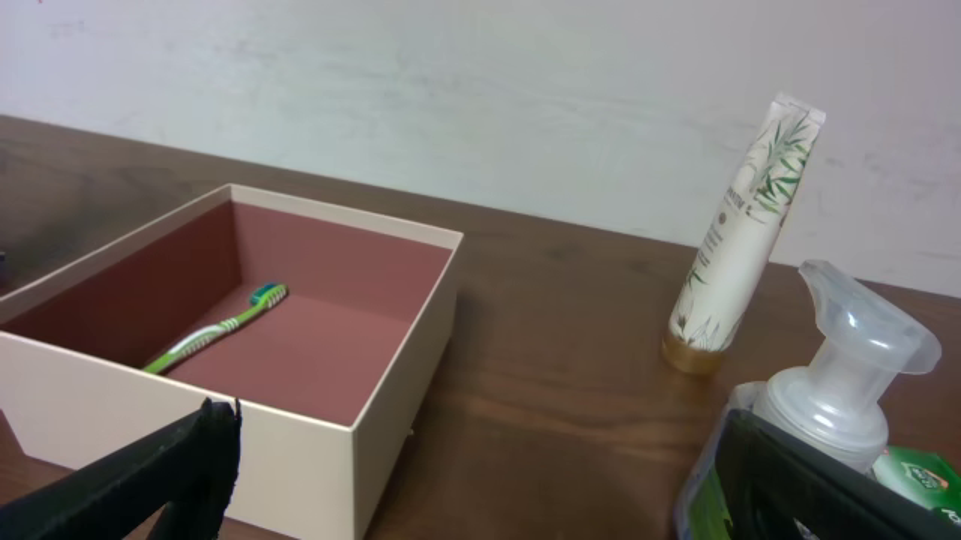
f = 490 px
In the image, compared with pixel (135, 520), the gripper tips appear higher.
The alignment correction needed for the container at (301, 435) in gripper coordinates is 7.3 cm left and 7.5 cm down.
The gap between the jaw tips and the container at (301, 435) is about 13.2 cm.
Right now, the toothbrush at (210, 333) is 31.7 cm from the gripper tips.
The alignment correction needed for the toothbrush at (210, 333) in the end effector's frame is 19.2 cm left and 11.6 cm down.
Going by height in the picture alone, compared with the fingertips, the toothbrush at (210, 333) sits higher.
